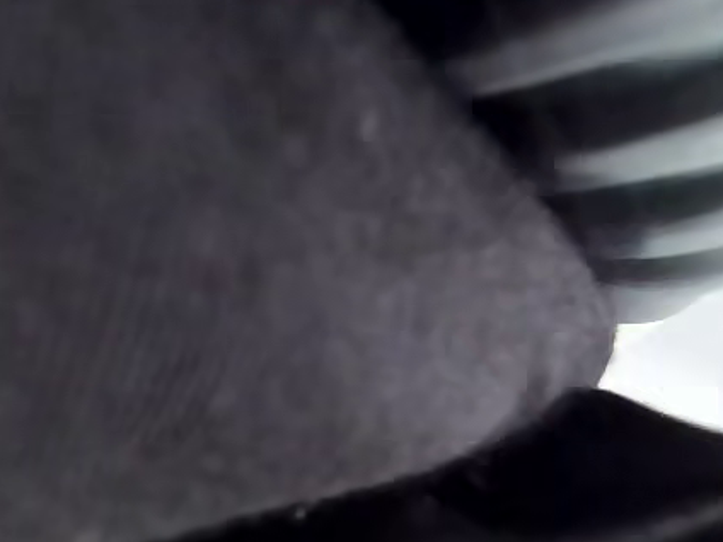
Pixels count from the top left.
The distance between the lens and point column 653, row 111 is 3.3 inches.
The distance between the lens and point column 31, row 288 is 2.5 inches.
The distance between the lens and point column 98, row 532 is 2.9 inches.
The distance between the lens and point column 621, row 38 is 3.0 inches.
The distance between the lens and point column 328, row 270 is 3.0 inches.
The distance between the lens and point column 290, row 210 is 2.9 inches.
